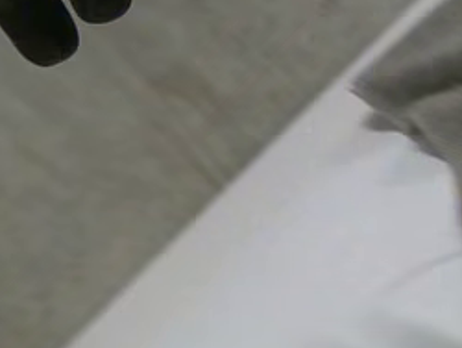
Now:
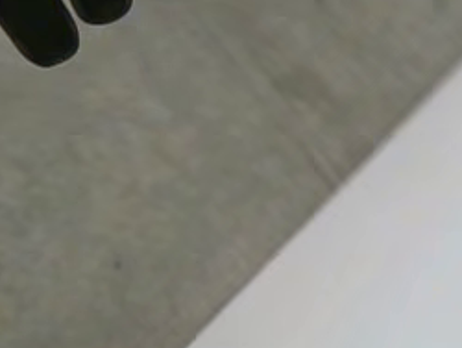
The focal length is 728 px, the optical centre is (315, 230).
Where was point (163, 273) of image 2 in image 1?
[35, 275]
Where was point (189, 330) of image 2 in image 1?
[65, 333]
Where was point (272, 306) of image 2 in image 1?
[138, 308]
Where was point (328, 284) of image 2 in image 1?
[185, 285]
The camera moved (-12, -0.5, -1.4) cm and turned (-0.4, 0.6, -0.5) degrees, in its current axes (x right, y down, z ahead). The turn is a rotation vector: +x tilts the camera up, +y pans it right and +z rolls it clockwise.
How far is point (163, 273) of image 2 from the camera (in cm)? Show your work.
In image 1: (35, 275)
Lens distortion: small
Corrected for the turn = (35, 275) rotated by (0.4, -0.6, 0.5) degrees = (26, 268)
Disparity in x = 26 - 163 = -137 px
Pixels from centre = 26 - 315 = -289 px
Depth = (focal length * move right - pixels from centre * move ahead) / disparity = (728 * (-12) - (-289) * (-1.4)) / (-137) = (-8736 - 404.6) / (-137) = -9140.6 / (-137) = 66.7 cm
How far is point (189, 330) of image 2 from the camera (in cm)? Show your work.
In image 1: (65, 333)
Lens distortion: small
Corrected for the turn = (65, 333) rotated by (0.4, -0.6, 0.5) degrees = (56, 326)
Disparity in x = 56 - 189 = -133 px
Pixels from centre = 56 - 315 = -259 px
Depth = (focal length * move right - pixels from centre * move ahead) / disparity = (728 * (-12) - (-259) * (-1.4)) / (-133) = (-8736 - 362.6) / (-133) = -9098.6 / (-133) = 68.4 cm
